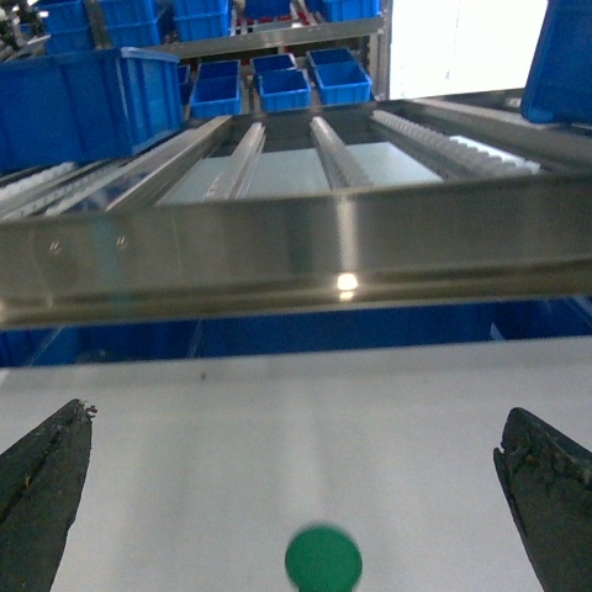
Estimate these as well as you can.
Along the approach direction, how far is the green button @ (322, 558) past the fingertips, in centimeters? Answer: About 8.0 centimeters
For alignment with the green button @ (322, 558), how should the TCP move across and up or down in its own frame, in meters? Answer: Right: 0.029 meters / down: 0.171 meters
